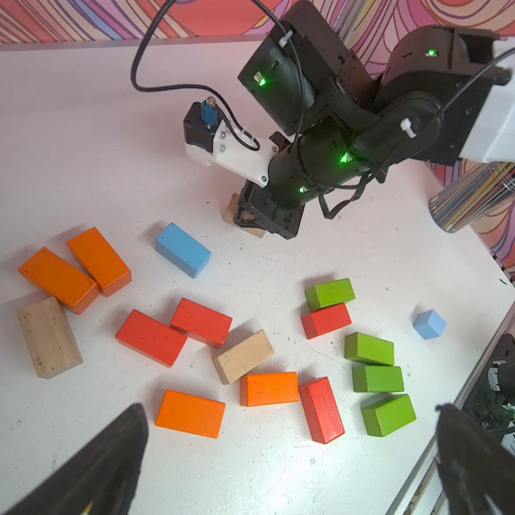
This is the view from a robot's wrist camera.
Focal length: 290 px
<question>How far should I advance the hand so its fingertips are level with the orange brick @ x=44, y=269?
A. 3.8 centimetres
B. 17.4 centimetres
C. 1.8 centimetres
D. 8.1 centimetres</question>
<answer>B</answer>
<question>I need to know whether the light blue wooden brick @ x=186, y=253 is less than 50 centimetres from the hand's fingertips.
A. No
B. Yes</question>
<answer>B</answer>
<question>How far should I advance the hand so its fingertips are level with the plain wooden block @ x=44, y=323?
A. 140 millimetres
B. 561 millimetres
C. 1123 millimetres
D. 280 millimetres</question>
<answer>A</answer>
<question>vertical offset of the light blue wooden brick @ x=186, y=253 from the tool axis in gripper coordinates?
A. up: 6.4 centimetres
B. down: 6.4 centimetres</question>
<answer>B</answer>
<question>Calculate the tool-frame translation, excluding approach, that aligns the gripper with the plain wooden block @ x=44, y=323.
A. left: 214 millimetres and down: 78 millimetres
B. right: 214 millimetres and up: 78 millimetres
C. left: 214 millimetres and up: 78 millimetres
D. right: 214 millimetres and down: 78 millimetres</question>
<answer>A</answer>
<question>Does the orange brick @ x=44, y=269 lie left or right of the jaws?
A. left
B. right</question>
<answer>A</answer>
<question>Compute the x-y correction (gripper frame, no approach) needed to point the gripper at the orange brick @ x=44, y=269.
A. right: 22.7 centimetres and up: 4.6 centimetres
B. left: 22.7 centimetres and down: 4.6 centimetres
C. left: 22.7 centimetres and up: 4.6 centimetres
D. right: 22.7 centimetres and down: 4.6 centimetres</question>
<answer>B</answer>
